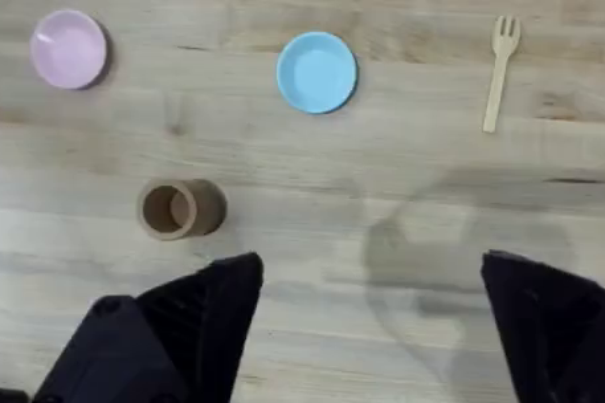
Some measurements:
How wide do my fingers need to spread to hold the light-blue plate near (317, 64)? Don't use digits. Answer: Seventy-nine millimetres.
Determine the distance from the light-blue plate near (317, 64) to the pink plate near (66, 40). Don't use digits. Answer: Two hundred sixty millimetres.
